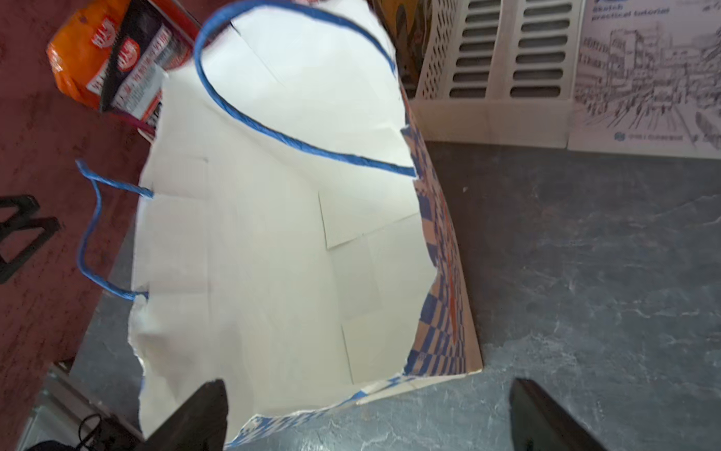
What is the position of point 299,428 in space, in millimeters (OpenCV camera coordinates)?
(-77, 236, 454)

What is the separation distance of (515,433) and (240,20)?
0.31 m

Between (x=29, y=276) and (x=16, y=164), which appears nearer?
(x=16, y=164)

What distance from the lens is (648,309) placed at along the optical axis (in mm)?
336

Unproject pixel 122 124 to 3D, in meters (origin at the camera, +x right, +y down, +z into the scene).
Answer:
(-0.505, -0.202, 0.731)

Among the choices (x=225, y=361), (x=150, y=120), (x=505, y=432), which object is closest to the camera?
(x=225, y=361)

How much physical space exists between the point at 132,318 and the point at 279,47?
22.6cm

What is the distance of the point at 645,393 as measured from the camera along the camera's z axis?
0.32 metres

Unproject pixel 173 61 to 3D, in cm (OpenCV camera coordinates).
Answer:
(-29.7, -24.3, 54.0)

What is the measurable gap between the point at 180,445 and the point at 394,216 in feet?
1.33

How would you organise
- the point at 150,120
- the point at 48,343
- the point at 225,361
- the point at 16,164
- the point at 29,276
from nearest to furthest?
the point at 225,361, the point at 150,120, the point at 16,164, the point at 29,276, the point at 48,343

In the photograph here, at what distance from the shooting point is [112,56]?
0.47 meters

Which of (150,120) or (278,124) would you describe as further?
(150,120)

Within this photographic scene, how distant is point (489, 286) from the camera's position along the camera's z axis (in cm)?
40.0

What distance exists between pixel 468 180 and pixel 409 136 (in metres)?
0.28

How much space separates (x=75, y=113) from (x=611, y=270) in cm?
88.9

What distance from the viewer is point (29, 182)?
0.62m

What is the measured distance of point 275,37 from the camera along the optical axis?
0.949 ft

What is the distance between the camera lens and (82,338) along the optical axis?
0.75 metres

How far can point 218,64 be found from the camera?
304 mm

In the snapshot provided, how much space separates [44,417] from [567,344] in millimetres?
886

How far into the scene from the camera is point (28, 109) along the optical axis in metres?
0.60

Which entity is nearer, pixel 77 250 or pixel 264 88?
pixel 264 88
